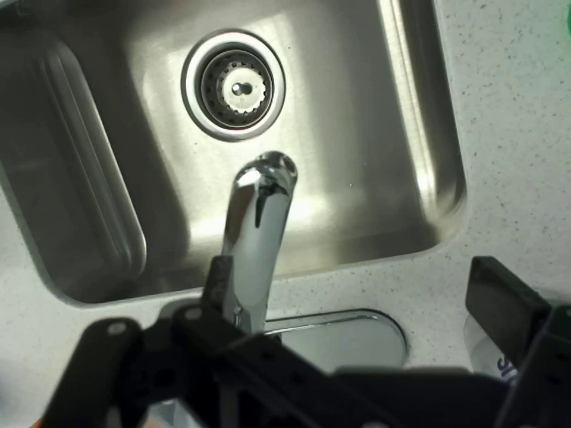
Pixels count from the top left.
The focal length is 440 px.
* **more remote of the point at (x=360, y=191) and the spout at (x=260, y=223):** the point at (x=360, y=191)
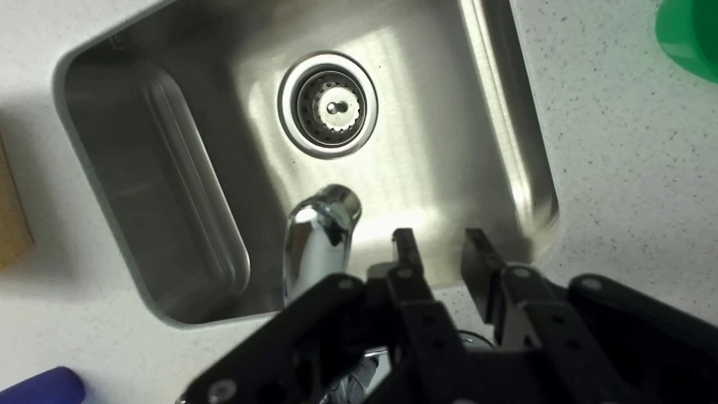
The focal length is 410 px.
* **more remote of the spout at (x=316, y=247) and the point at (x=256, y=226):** the point at (x=256, y=226)
